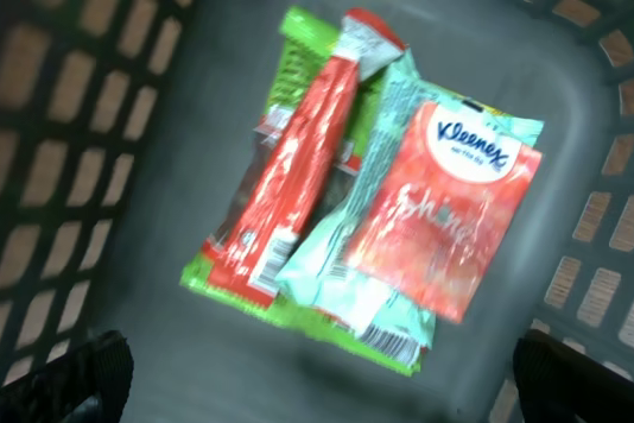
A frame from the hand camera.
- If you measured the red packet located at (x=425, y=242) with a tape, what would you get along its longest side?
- 0.076 m
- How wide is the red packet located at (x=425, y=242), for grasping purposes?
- 0.049 m
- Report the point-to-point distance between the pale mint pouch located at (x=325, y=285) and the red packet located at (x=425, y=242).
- 0.055 m
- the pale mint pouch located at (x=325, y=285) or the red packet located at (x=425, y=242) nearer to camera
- the red packet
